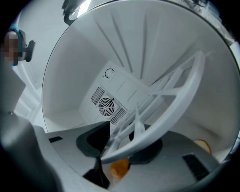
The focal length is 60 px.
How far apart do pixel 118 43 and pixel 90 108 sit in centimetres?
29.3

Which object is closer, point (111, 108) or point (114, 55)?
point (114, 55)

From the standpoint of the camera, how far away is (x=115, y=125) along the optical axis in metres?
0.231

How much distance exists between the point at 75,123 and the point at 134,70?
1.151 ft

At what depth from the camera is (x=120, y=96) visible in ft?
0.735

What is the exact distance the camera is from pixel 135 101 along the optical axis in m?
0.207

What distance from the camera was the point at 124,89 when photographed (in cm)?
21.9

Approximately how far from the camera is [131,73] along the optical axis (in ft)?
0.643

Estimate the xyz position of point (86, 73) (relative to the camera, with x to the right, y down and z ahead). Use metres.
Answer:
(-0.140, -0.089, 0.210)

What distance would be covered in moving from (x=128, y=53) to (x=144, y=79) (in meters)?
0.091

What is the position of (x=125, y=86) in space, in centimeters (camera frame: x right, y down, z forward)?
(1.9, -3.3, 21.8)

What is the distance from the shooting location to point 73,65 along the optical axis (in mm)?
144

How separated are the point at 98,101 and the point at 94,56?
0.640 ft

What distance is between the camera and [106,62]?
0.239 m

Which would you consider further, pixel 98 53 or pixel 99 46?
pixel 98 53

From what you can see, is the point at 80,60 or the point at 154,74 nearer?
the point at 154,74

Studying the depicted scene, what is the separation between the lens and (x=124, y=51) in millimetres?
95
